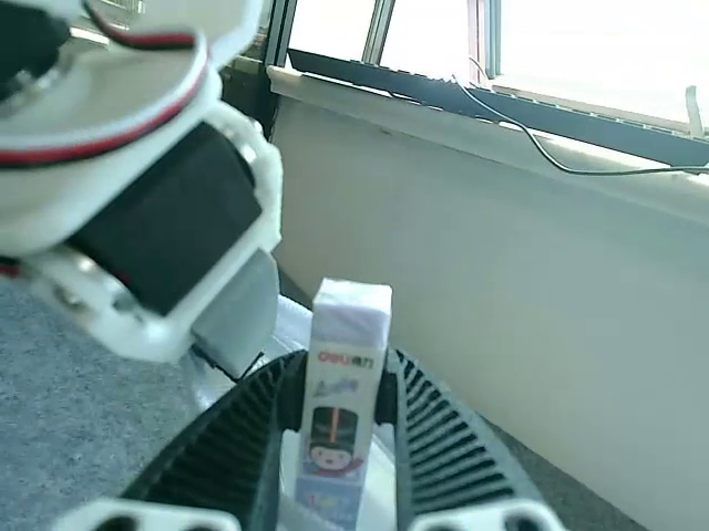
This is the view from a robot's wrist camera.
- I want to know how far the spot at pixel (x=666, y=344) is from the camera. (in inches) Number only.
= 15.0
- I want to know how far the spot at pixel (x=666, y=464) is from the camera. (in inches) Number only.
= 15.3
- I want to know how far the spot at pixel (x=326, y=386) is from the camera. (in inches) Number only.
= 4.7
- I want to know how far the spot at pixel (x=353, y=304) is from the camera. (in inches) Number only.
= 4.5
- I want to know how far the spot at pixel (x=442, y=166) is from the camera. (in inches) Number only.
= 20.0
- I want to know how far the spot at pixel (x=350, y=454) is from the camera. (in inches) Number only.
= 4.9
